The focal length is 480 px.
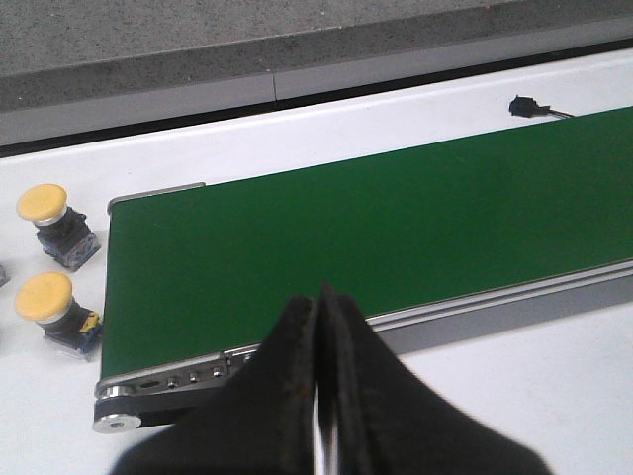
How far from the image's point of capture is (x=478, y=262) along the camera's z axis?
34.6cm

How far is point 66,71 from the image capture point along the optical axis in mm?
478

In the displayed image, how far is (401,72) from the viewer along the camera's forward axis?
0.577 metres

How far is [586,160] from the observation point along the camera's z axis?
1.320ft

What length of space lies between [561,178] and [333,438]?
35.6 centimetres

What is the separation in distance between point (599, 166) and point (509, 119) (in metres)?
0.164

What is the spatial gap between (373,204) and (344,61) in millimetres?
227

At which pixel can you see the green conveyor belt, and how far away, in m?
(376, 227), 0.370 m

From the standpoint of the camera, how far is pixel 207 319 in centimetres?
32.7

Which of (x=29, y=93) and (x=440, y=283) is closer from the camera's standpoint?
(x=440, y=283)

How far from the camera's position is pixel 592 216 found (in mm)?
366

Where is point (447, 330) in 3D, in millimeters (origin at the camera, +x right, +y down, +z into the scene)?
(97, 85, 363)

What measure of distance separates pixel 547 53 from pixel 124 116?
511 millimetres

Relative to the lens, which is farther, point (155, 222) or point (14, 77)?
point (14, 77)

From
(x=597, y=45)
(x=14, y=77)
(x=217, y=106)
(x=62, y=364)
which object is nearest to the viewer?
(x=62, y=364)

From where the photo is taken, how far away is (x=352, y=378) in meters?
0.078

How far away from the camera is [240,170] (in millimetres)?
511

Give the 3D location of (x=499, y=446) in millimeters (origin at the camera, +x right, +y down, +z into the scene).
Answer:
(23, 29, 61)
